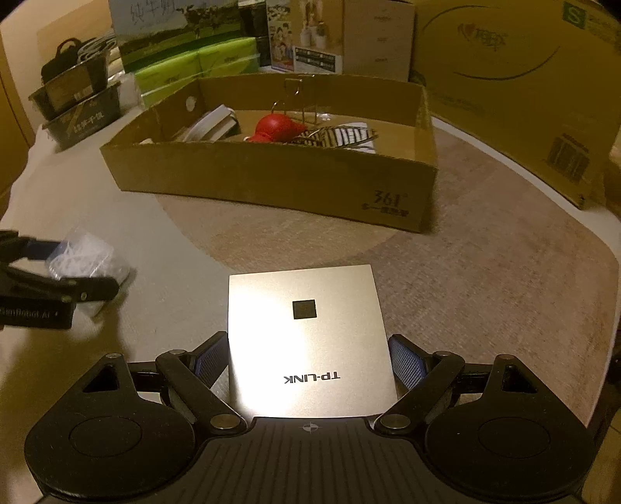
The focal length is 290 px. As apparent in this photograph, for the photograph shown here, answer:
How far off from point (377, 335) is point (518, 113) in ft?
1.131

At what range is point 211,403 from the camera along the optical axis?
6.3 centimetres

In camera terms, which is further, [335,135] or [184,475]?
[335,135]

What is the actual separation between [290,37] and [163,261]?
515 millimetres

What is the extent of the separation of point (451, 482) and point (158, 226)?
27.2 centimetres

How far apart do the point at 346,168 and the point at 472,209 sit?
138 mm

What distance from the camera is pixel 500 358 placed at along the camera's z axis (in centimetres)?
7.8

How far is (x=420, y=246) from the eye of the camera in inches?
8.44

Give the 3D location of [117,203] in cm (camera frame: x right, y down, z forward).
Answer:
(-21.6, -7.2, 26.8)

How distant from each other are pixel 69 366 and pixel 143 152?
199mm

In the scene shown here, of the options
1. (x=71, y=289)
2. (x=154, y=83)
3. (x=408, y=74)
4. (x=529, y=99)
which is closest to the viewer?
(x=71, y=289)

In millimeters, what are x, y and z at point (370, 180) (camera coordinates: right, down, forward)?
(42, -62, 195)

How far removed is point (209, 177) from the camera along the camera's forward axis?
232 millimetres

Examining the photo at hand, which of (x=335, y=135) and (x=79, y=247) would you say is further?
(x=335, y=135)

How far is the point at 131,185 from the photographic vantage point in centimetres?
26.8

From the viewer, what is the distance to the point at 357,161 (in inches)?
7.29

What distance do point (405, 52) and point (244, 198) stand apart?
0.327 metres

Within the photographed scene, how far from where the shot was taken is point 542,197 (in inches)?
9.99

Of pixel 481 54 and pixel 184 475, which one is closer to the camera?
pixel 184 475

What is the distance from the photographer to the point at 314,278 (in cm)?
14.7

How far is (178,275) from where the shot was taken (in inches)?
8.07

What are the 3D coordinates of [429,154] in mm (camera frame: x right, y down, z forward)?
(92, -88, 199)

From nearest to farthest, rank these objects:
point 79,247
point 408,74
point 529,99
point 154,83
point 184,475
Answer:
point 184,475 < point 79,247 < point 529,99 < point 408,74 < point 154,83
